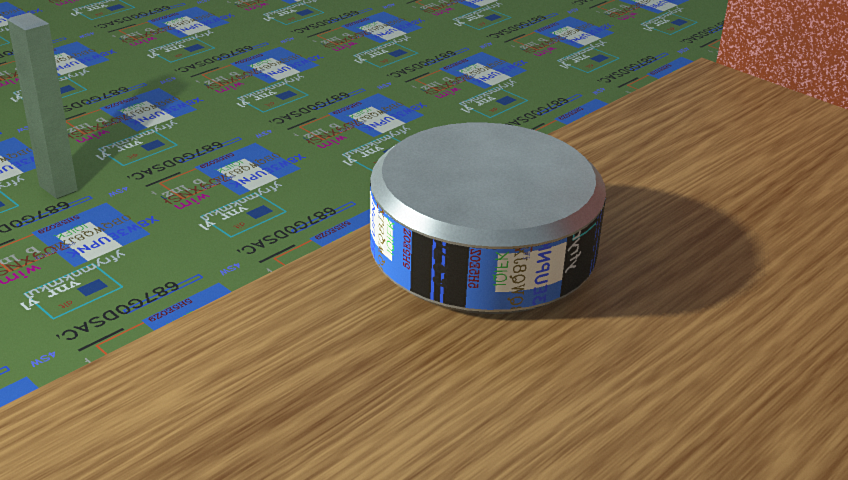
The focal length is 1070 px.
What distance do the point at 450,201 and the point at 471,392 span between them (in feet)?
0.22

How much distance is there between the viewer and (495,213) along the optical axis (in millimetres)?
363

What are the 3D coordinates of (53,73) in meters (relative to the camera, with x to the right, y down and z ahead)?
(-0.578, -0.260, 1.675)

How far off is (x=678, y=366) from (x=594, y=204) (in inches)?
2.46

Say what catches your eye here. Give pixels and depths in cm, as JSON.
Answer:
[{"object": "can", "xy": [486, 217], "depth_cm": 36.1}]

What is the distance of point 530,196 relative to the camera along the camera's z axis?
1.225 ft

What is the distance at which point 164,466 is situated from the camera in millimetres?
309

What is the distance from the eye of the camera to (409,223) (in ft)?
1.19

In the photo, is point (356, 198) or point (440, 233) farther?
point (356, 198)

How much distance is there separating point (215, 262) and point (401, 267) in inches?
51.39

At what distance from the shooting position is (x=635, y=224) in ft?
1.40

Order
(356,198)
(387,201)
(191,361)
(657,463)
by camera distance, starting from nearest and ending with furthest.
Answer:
1. (657,463)
2. (191,361)
3. (387,201)
4. (356,198)

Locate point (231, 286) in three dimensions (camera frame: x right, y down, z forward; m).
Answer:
(-0.285, 0.069, 1.591)

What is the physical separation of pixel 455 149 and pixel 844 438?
16.6 centimetres

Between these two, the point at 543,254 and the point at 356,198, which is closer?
the point at 543,254

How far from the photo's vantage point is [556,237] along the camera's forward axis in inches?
14.13

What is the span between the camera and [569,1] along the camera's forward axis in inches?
102.57

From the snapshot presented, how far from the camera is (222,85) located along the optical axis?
84.97 inches
